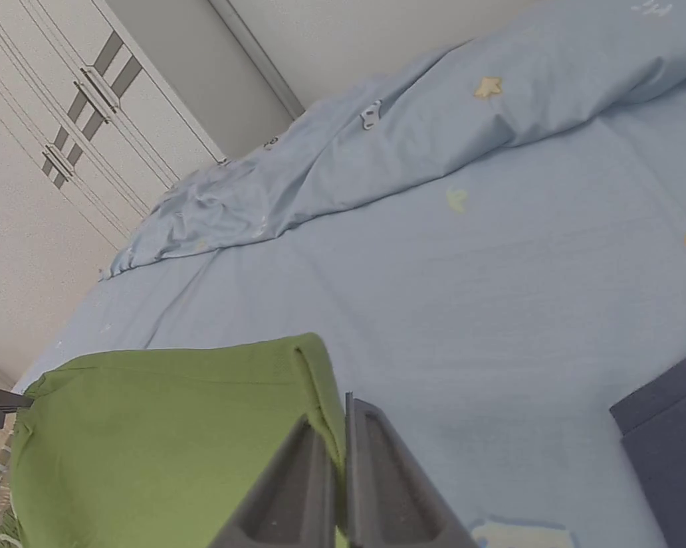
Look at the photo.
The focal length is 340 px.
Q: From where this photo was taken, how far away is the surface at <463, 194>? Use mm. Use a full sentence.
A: Relative to the camera, the surface at <463, 194> sits at a depth of 328 millimeters.
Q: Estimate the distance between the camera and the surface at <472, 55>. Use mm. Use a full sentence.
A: The picture puts the surface at <472, 55> at a depth of 395 millimeters.
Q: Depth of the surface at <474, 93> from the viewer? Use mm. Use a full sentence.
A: The distance between the lens and the surface at <474, 93> is 344 millimeters.
